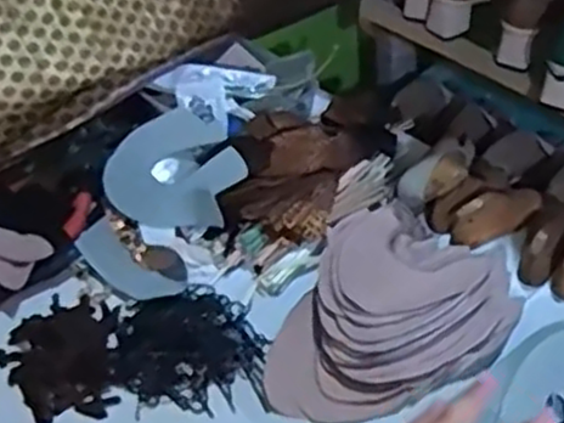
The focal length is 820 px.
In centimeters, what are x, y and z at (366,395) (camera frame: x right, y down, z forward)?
(9.0, 19.1, 87.5)

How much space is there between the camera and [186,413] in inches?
35.17

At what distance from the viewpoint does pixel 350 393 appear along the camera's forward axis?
88.2cm

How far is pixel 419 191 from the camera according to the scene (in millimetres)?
1010

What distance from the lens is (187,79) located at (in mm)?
1206

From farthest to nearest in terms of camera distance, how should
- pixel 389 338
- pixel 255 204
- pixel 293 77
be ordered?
1. pixel 293 77
2. pixel 255 204
3. pixel 389 338

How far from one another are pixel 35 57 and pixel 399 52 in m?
0.609

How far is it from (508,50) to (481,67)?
8.2 cm

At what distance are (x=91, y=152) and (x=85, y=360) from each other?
30.0 cm

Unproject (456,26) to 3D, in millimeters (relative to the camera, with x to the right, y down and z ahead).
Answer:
(250, -266, 1147)

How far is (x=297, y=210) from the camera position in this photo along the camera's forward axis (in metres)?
1.017

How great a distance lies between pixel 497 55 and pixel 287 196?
1.164 ft

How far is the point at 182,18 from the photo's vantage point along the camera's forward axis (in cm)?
122.3

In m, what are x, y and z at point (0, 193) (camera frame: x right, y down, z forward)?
(-0.381, -0.026, 1.155)

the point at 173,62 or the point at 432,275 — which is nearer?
the point at 432,275

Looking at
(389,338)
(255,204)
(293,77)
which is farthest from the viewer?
(293,77)

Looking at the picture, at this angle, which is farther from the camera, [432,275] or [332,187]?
[332,187]

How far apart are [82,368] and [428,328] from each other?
1.223ft

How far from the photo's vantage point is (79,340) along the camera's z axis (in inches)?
37.60

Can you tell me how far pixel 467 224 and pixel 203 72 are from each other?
1.512 feet

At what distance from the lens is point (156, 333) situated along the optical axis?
3.105 feet

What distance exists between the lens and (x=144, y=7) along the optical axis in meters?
1.179
